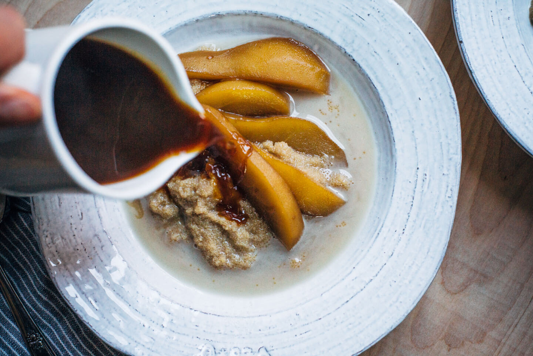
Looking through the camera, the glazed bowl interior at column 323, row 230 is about 28.8 centimetres away.
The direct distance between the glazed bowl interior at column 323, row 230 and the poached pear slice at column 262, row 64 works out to 9.8 centimetres.
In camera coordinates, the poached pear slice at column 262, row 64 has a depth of 27.5 centimetres.
